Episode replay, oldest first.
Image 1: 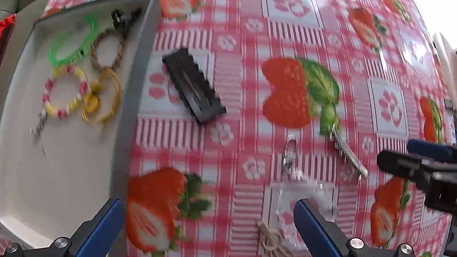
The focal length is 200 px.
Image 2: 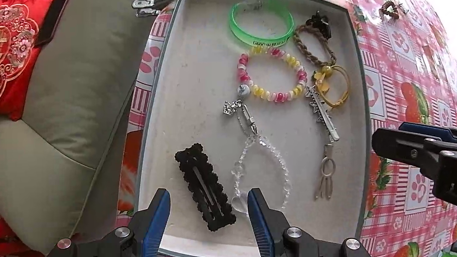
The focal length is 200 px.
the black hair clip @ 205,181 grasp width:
2.7 centimetres
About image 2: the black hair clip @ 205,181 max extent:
8.0 centimetres
